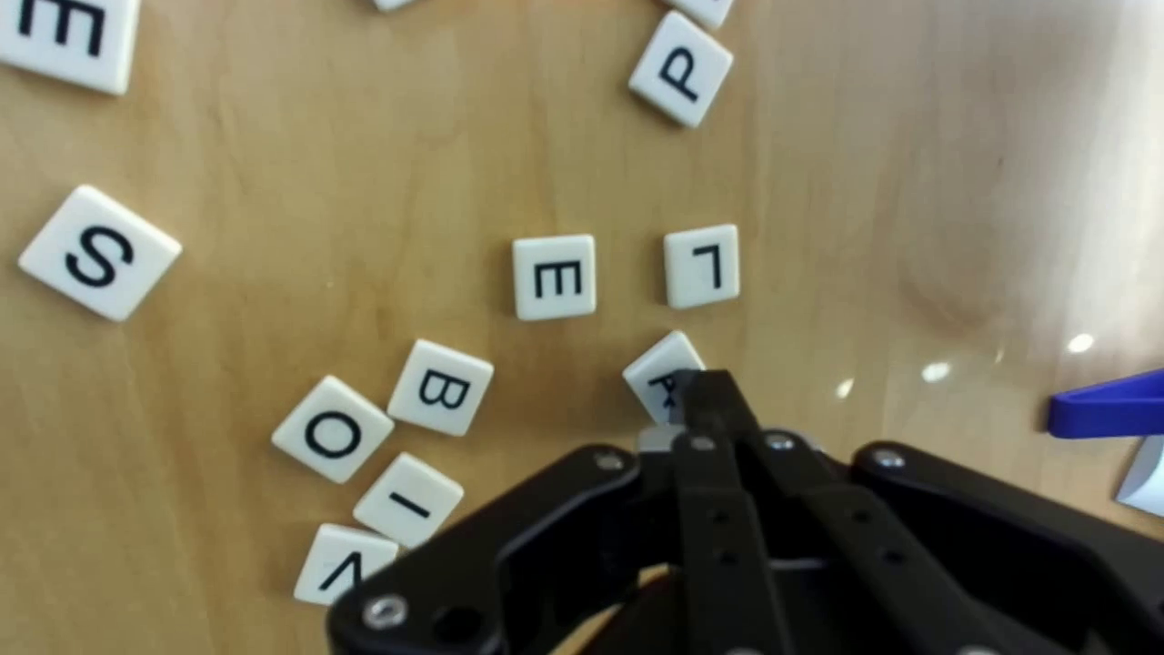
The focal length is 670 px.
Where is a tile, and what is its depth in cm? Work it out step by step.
Location: (661, 372)
Edges: (640, 401), (698, 355)
Span in pixels = √((698 - 640)² + (401 - 355)²) = 74 px
Actual span ≈ 1.9 cm
Depth = focal length × actual span / span in pixels = 670 × 1.9 / 74 = 17.2 cm
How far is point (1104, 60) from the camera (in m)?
0.194
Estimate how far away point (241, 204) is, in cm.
13.0
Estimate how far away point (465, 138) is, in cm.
14.1
